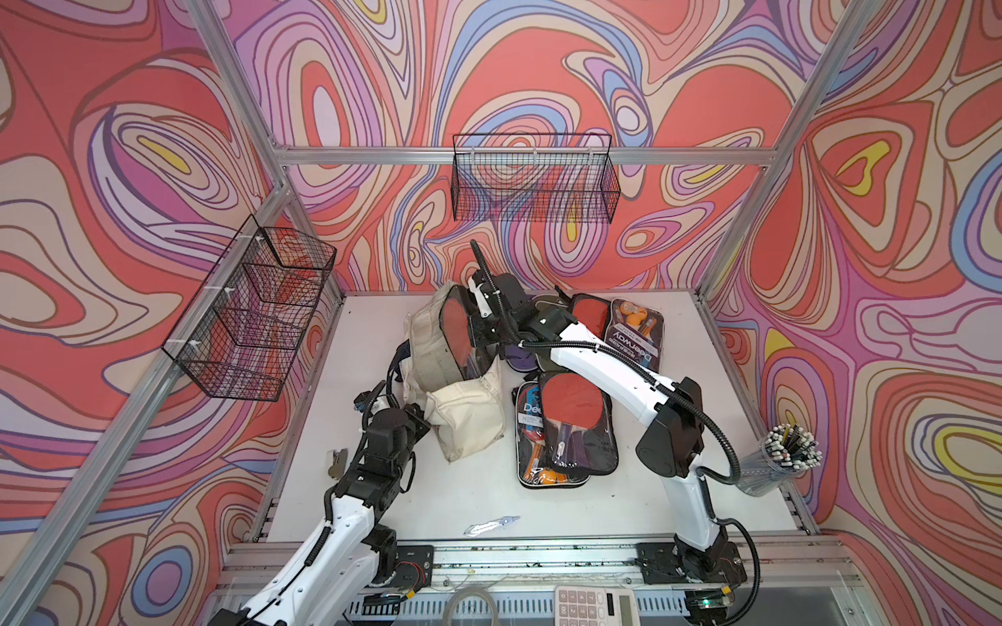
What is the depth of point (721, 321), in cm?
120.0
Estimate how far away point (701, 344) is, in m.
1.117
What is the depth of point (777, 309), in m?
0.931
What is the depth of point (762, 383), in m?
1.003
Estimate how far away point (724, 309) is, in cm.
116.5
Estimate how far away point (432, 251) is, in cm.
114.9
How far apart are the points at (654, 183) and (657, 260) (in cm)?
25.9
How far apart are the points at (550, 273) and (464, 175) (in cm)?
41.1
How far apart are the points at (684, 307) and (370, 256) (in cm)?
97.9
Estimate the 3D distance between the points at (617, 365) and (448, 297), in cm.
49.0
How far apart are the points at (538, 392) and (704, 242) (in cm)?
67.7
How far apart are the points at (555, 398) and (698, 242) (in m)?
0.649
